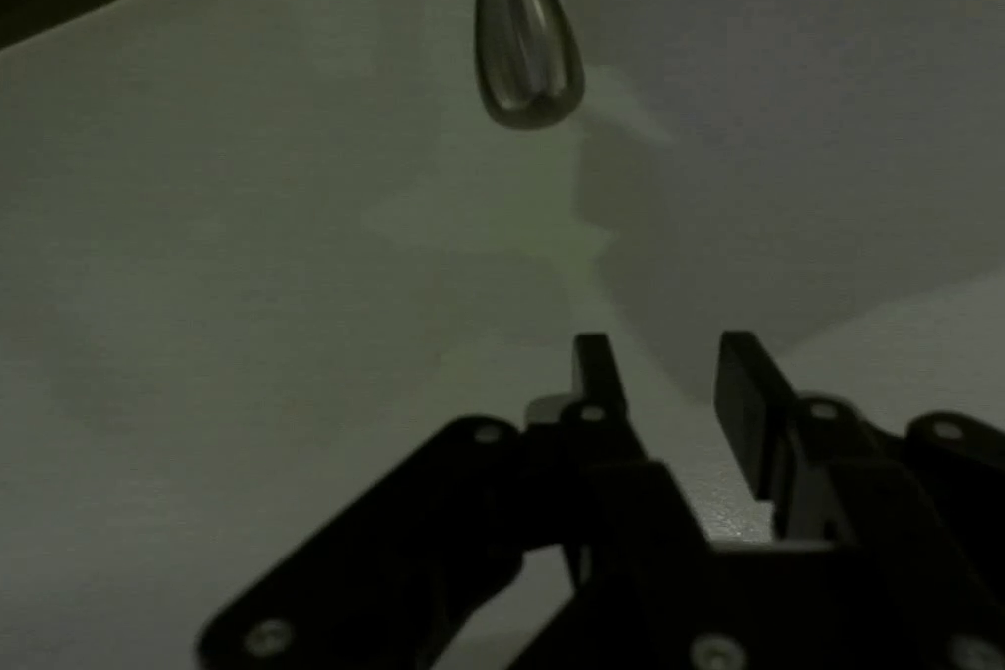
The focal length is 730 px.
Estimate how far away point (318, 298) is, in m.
0.35
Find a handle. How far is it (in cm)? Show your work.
Pixel: (528, 64)
Edges: (474, 45), (572, 33)
Size in pixels = sqrt((572 - 474)**2 + (45 - 33)**2) = 99 px
Actual size ~ 2.5 cm
Distance from the camera = focal length * actual size / size in pixels = 730 * 2.5 / 99 = 18.4 cm
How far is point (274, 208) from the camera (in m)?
0.35
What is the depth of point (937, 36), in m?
0.29
